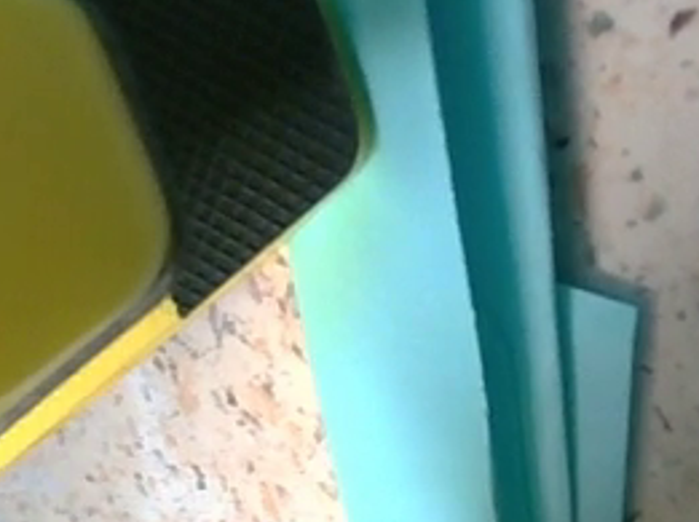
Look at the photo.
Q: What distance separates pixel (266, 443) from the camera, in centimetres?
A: approximately 12.0 centimetres
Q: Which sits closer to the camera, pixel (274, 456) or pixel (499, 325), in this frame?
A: pixel (499, 325)
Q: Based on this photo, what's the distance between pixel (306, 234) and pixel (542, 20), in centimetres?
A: approximately 3.1 centimetres
